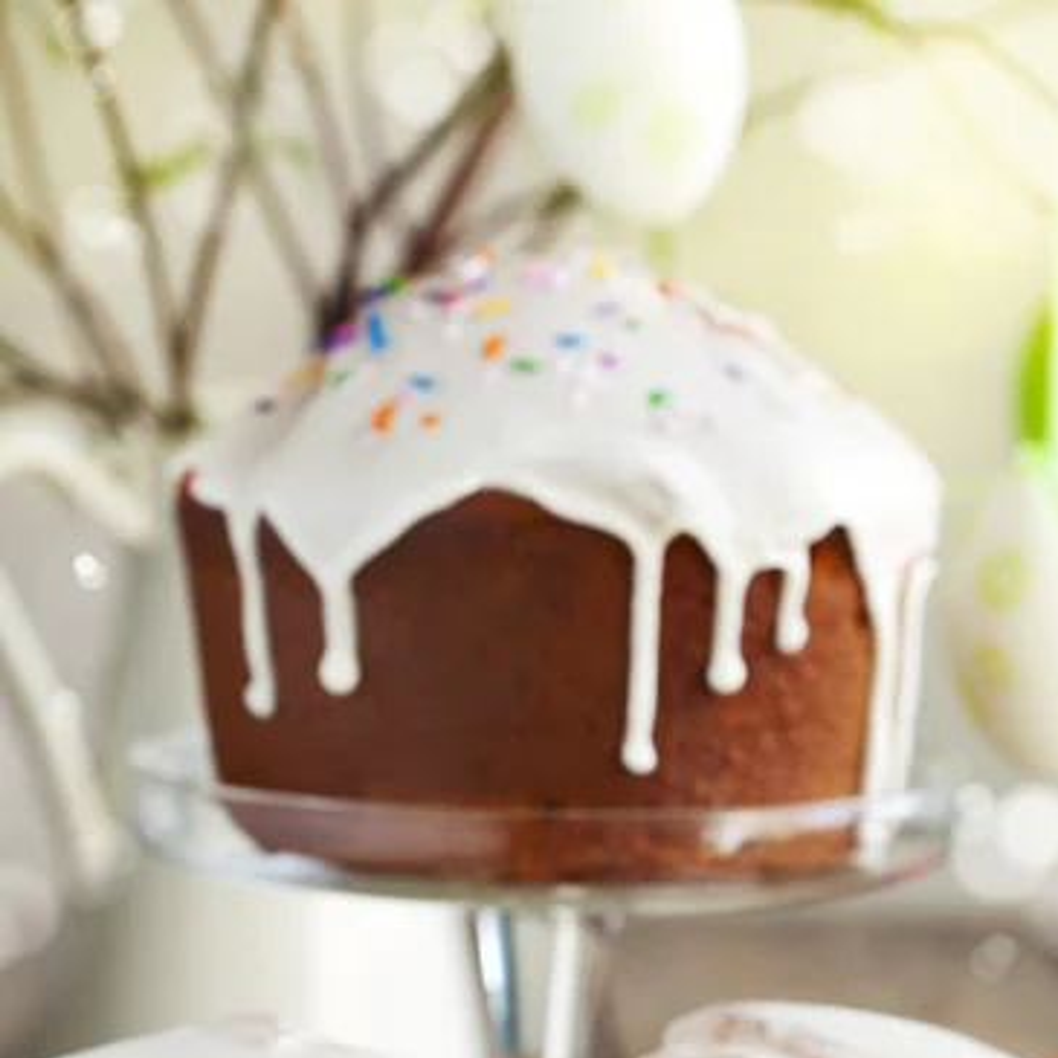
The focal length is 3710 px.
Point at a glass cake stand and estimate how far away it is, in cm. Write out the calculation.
Location: (508, 885)
Endpoints: (143, 839), (931, 868)
Apparent span = sqrt((931 - 143)^2 + (868 - 839)^2) = 789 px
Real span: about 15.3 cm
Distance = focal length * real span / apparent span = 3710 * 15.3 / 789 = 71.9 cm
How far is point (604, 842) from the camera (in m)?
0.71
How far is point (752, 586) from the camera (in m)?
0.72
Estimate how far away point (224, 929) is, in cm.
85.2
